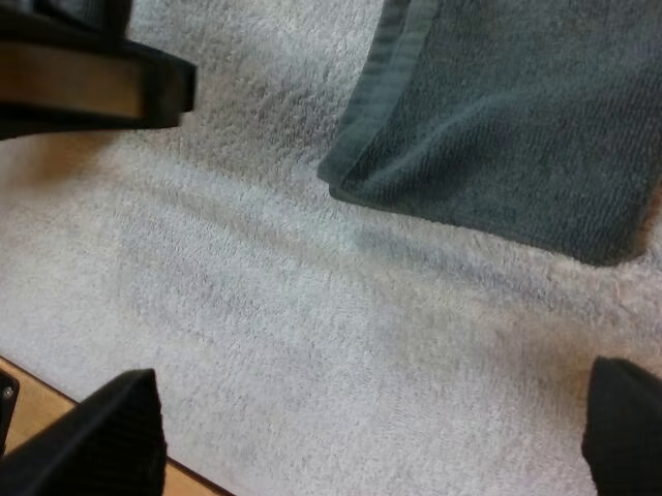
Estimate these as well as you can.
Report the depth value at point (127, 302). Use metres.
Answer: 0.417m
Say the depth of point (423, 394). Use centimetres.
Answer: 30.5cm
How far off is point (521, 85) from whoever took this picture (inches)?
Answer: 11.6in
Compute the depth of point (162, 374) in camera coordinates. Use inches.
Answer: 15.4in
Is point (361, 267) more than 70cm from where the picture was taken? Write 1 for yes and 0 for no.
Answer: 0
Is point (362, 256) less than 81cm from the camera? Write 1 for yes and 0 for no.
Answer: 1
